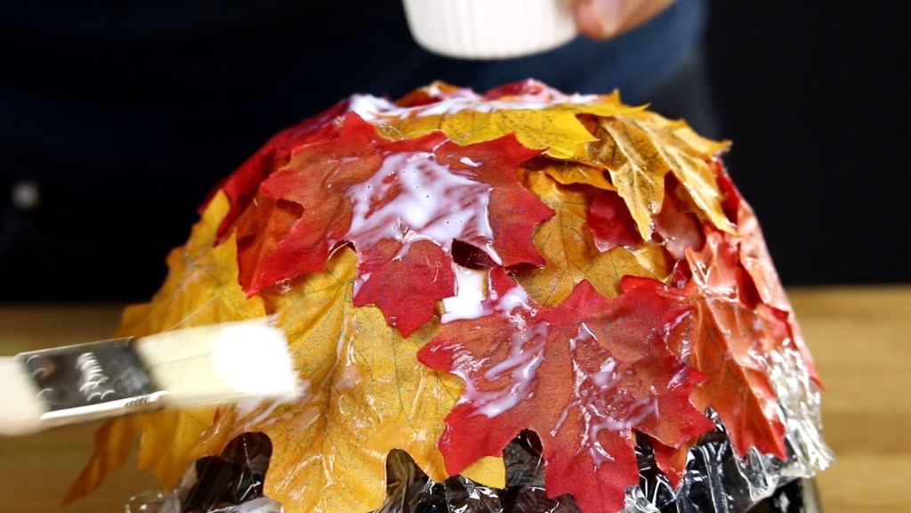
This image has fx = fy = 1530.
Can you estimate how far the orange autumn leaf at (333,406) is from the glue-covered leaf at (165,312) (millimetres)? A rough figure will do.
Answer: 79 mm
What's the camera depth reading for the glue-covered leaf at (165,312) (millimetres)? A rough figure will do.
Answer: 477 mm
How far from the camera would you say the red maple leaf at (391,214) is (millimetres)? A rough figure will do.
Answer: 437 mm
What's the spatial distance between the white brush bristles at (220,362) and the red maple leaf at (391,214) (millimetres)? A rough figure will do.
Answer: 69 mm
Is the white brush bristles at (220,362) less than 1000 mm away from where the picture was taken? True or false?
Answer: true
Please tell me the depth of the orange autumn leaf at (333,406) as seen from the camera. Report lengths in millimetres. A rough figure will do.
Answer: 427 mm
